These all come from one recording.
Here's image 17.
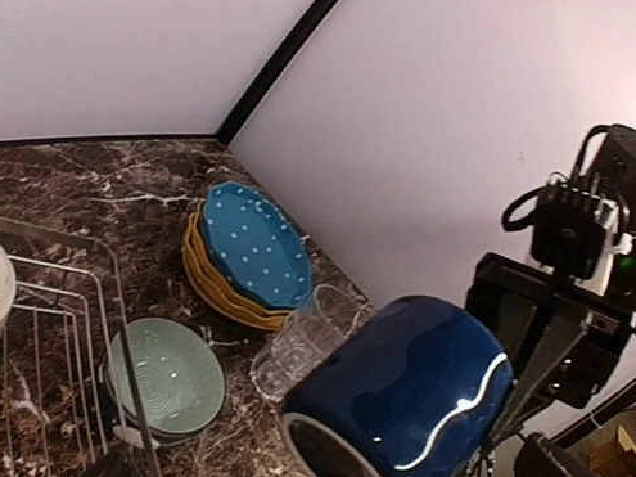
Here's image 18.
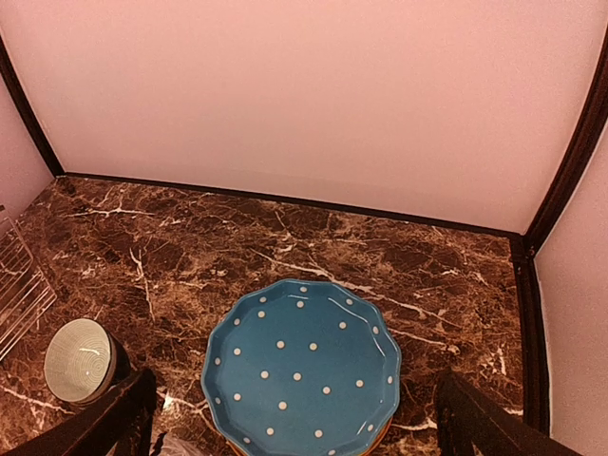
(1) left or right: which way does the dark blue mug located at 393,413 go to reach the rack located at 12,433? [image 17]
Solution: Left.
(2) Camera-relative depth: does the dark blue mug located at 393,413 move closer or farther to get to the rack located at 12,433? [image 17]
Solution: Farther.
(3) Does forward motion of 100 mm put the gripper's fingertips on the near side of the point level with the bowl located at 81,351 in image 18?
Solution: Yep.
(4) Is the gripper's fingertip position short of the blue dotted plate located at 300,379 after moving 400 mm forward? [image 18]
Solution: Nope.
